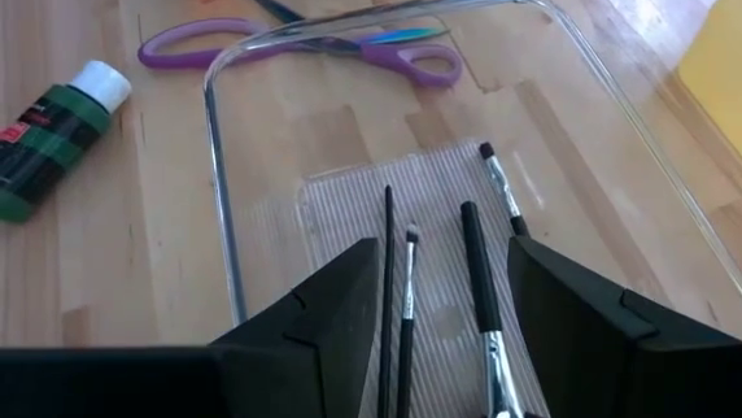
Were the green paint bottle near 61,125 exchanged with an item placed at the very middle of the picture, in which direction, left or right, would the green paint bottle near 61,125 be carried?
right

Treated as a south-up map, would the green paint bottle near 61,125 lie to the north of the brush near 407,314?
no

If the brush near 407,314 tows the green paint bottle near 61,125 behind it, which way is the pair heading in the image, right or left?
right

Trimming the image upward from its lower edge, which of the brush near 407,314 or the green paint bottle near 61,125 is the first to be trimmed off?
the brush

